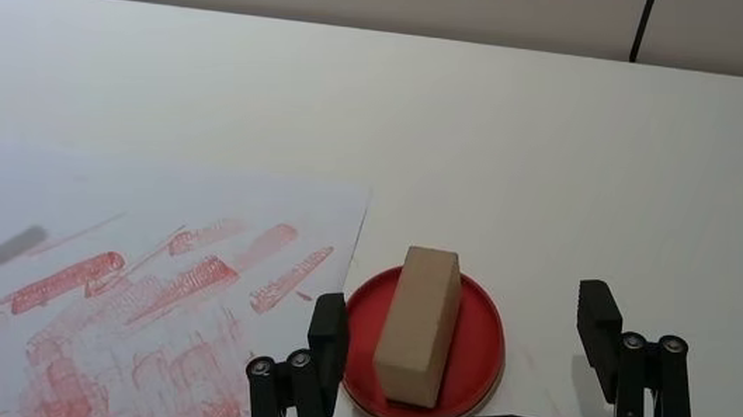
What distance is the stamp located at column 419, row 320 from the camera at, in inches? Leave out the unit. 7.4
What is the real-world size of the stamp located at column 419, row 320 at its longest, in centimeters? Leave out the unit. 5.5
